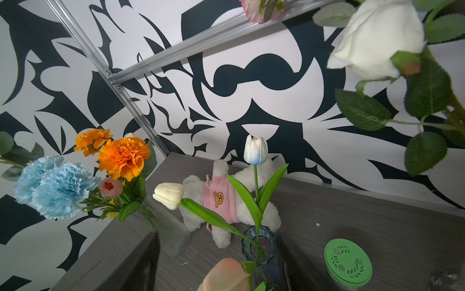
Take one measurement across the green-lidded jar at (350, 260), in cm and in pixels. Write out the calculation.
Real size ≈ 7.2 cm
Edge pixels: (329, 273), (365, 252)
Size in the image = √((365 - 329)² + (273 - 252)²) = 42 px
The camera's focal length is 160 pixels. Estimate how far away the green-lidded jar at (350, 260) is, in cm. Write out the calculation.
Depth = focal length · real size / size in the image = 160 · 7.2 / 42 = 27.4 cm
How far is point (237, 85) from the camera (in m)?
0.420
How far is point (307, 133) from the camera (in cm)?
40.4
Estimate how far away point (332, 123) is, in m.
0.359
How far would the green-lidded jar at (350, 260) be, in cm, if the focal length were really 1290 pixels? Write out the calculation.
Depth = focal length · real size / size in the image = 1290 · 7.2 / 42 = 221.1 cm
